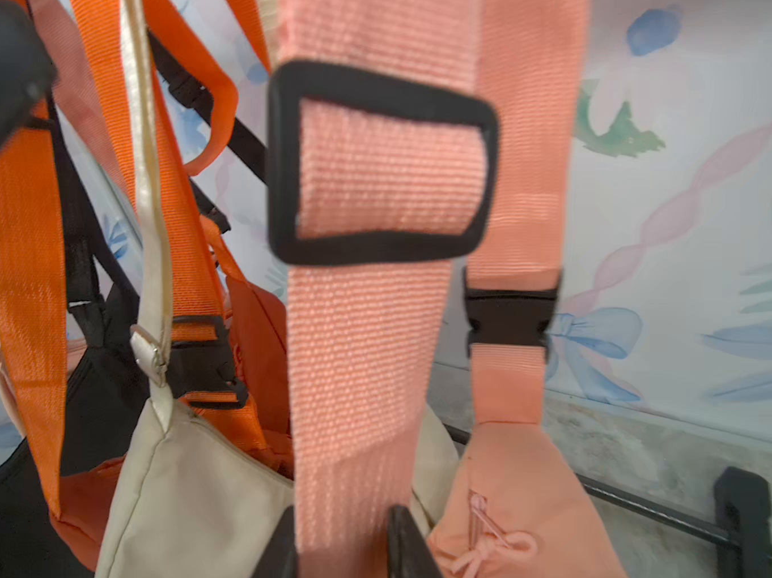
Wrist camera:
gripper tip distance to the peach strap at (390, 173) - 7.9 centimeters
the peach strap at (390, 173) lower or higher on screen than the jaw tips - higher
